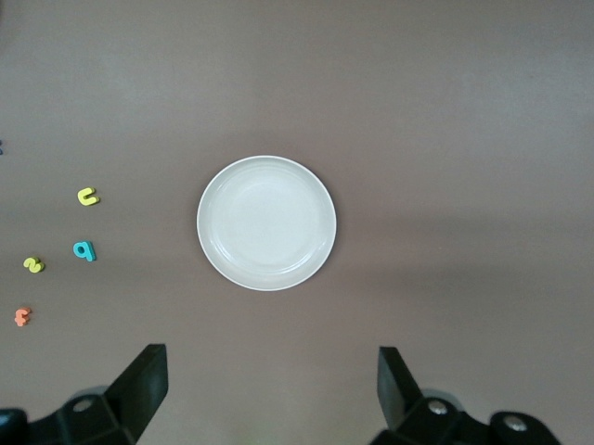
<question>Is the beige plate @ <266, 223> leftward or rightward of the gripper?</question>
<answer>Left.</answer>
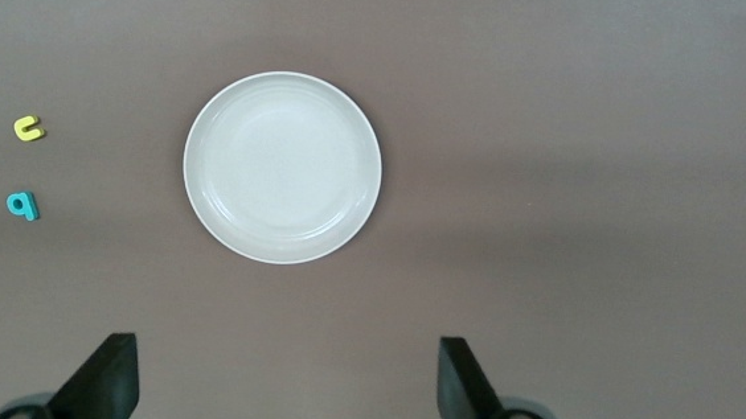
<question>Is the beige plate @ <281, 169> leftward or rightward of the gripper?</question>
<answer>Left.</answer>
